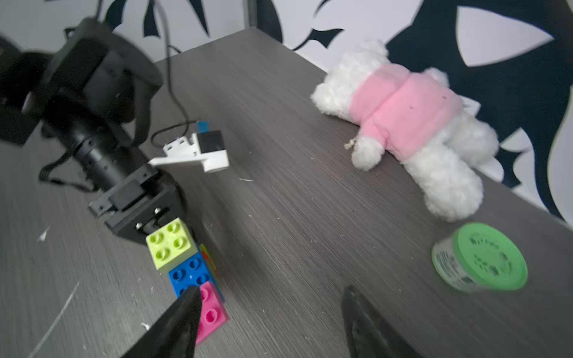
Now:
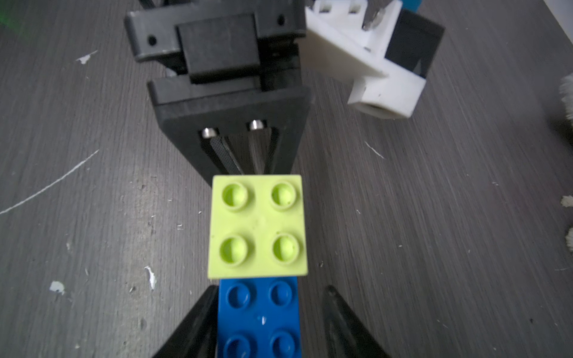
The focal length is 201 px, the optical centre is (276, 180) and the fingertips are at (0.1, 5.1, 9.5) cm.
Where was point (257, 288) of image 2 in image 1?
[184, 268]
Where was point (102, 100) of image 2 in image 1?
[68, 251]
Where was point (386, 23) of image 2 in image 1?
[196, 142]
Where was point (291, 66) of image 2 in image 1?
[162, 180]
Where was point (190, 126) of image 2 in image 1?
[130, 228]
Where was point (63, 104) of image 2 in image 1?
[40, 270]
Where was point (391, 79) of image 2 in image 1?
[209, 158]
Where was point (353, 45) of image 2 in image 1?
[185, 157]
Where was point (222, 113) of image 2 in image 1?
[140, 215]
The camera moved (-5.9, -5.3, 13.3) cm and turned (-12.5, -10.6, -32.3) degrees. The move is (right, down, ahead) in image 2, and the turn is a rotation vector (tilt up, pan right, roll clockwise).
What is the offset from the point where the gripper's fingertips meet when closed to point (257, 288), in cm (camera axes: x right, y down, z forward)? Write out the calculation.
Same point in image 1: (184, 268)
Lens distortion: small
Without the rotation = (184, 268) rotated by (12.5, 10.6, 32.3) degrees = (210, 172)
Shift in y = 172 − 288 = -116 px
Pixels from centre = 172 − 180 = -8 px
Depth = (focal length × move down − pixels from centre × move ahead) / shift = (201 × (-5.3) − (-8) × 13.3) / (-116) = (-1065.3 − (-106.4)) / (-116) = -958.9 / (-116) = 8.3 cm
Right of the camera ≈ -0.8 cm
Down from the camera ≈ 4.2 cm
Offset = (right, down, depth) − fingertips = (-0.8, 4.2, 8.3) − (0.1, 5.1, 9.5) = (-0.9, -0.9, -1.2) cm
If I closed now, would that point be between the fingertips? maybe
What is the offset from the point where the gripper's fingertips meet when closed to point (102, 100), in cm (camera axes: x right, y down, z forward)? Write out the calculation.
Same point in image 1: (68, 251)
Lens distortion: small
Without the rotation = (68, 251) rotated by (12.5, 10.6, 32.3) degrees = (137, 106)
Shift in x = 137 − 102 = 35 px
Pixels from centre = 137 − 276 = -139 px
Depth = (focal length × move right − pixels from centre × move ahead) / shift = (201 × (-5.9) − (-139) × 13.3) / 35 = (-1185.9 − (-1848.7)) / 35 = 662.8 / 35 = 18.9 cm
Right of the camera ≈ -16.3 cm
Down from the camera ≈ -7.1 cm
Offset = (right, down, depth) − fingertips = (-16.3, -7.1, 18.9) − (0.1, 5.1, 9.5) = (-16.4, -12.2, 9.4) cm
If I closed now, would that point be between the fingertips? no
